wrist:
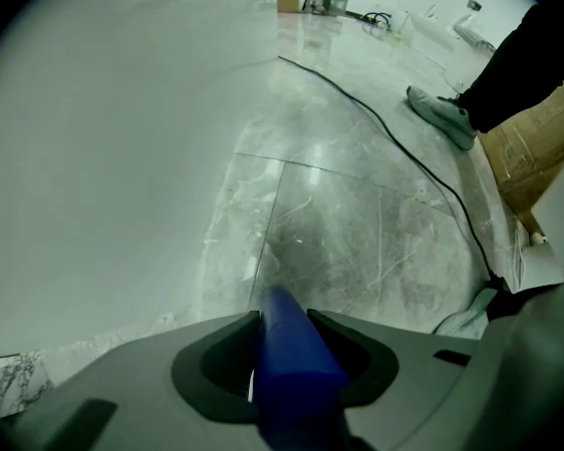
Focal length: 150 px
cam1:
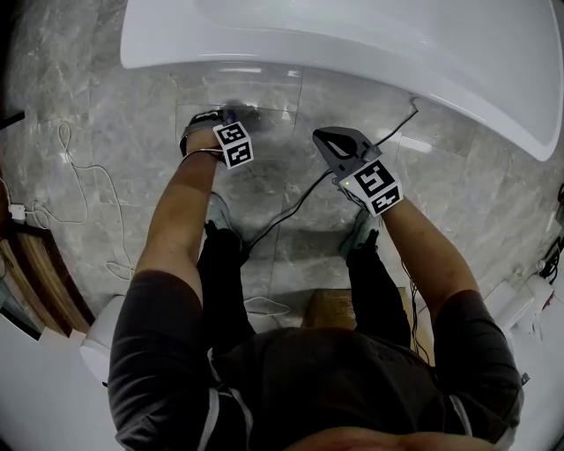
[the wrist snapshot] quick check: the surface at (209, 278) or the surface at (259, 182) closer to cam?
the surface at (209, 278)
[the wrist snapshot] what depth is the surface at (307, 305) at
0.207 m
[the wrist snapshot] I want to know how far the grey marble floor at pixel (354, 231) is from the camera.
0.236 m
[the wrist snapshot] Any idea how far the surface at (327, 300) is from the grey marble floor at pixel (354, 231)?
0.119 m
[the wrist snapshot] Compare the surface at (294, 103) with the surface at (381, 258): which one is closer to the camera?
the surface at (381, 258)
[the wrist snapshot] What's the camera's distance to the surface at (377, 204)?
0.248 m
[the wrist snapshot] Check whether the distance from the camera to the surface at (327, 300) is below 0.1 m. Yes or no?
no
